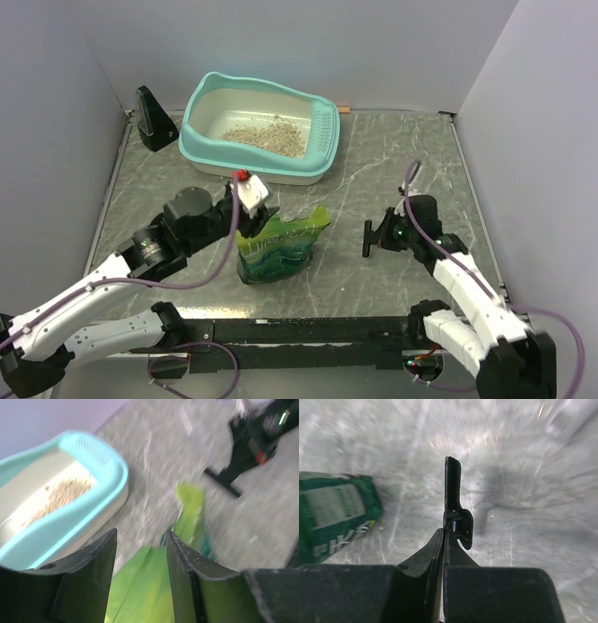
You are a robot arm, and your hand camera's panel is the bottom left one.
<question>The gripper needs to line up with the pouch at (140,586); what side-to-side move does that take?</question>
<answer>0.5 cm to the left</answer>
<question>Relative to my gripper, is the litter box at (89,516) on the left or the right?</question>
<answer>left</answer>
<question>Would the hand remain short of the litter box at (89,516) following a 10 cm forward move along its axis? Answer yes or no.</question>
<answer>yes</answer>
